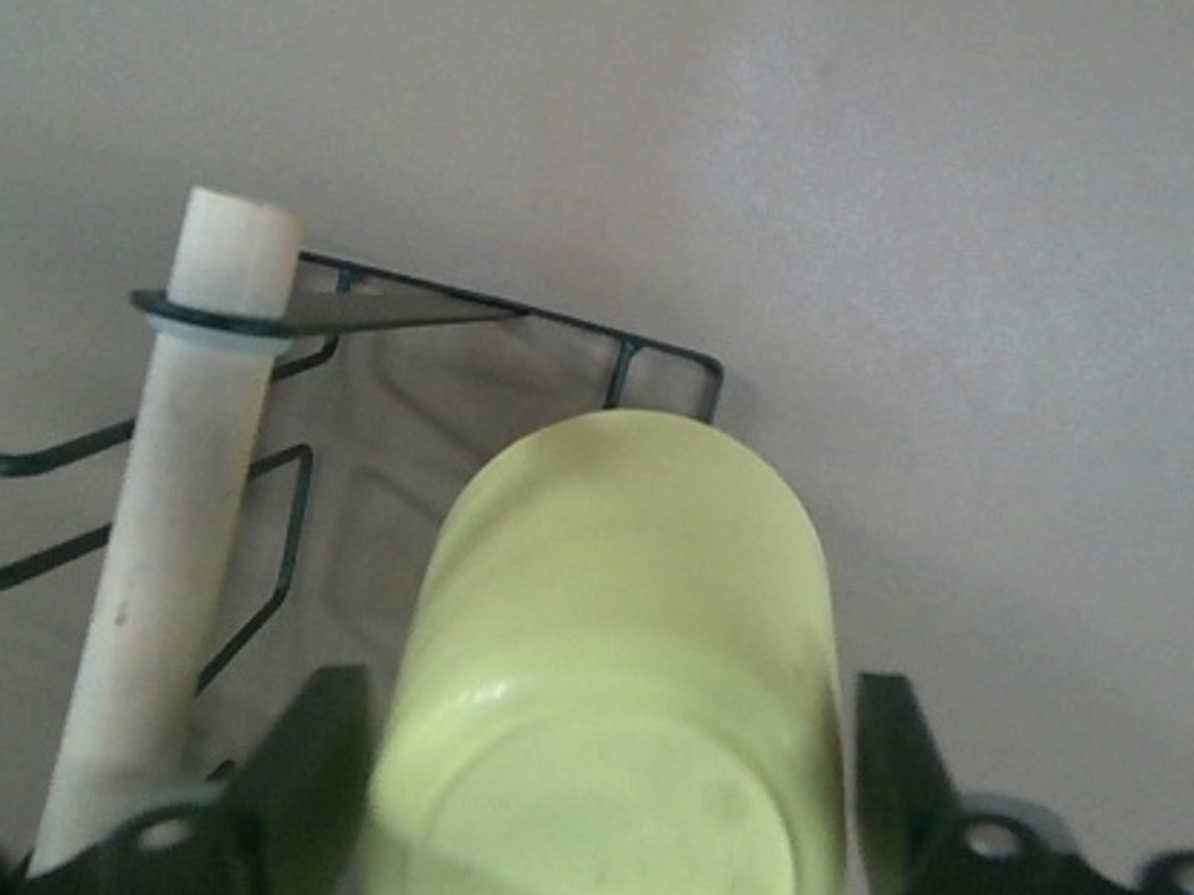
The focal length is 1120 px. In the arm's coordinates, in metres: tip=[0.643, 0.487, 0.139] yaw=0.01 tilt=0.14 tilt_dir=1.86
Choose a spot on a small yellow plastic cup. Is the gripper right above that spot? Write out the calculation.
Small yellow plastic cup: pixel (618, 727)
Spot straight below the gripper: (620, 721)
Gap right in the image: about 0.004 m
Gap up in the image: about 0.014 m
Image right, in the arm's axes = (cos(yaw), sin(yaw)) = (cos(0.01), sin(0.01)) = (1.000, 0.010)
Image up, in the arm's axes = (-sin(yaw), cos(yaw)) = (-0.010, 1.000)
Move = gap right * image right + gap up * image up = 0.004 * (1.000, 0.010) + 0.014 * (-0.010, 1.000) = (0.004, 0.014) m
New position = tip + move = (0.643, 0.487) + (0.004, 0.014) = (0.647, 0.501) m
Distance to move = sqrt(0.004^2 + 0.014^2) = 0.015 m
Lined up (within 0.02 m)? 0.015 < 0.02, so yes
